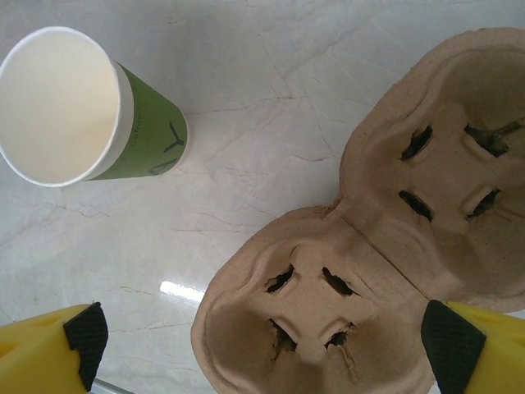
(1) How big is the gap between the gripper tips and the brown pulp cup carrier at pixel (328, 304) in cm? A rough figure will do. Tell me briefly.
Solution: Roughly 11 centimeters.
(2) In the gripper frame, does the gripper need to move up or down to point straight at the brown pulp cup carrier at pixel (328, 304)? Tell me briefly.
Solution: Shift down.
